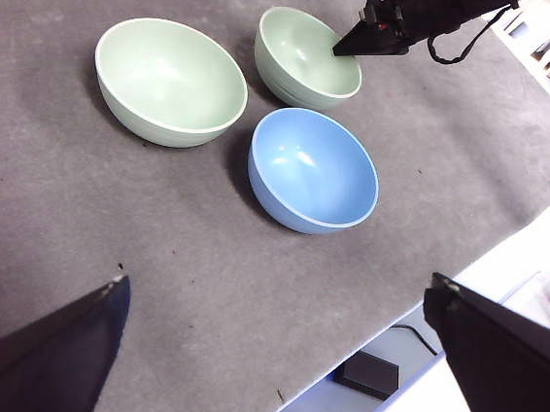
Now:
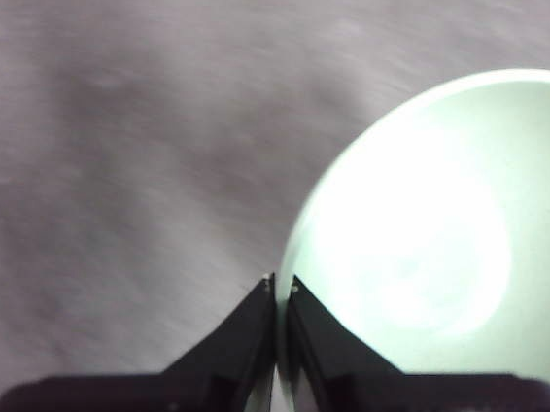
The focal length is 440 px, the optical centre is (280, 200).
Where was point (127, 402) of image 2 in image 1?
on the gripper
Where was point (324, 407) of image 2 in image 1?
on the gripper
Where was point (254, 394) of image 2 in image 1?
on the gripper
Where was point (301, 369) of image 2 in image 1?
on the gripper
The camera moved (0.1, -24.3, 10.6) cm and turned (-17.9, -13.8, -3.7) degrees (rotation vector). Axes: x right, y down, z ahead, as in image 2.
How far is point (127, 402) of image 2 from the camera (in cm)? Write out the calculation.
Same point in image 1: it moves with the camera, so can't triangulate
Estimated depth: about 5.3 cm
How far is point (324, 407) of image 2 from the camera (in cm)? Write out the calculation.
Same point in image 1: it moves with the camera, so can't triangulate
Estimated depth: about 7.5 cm
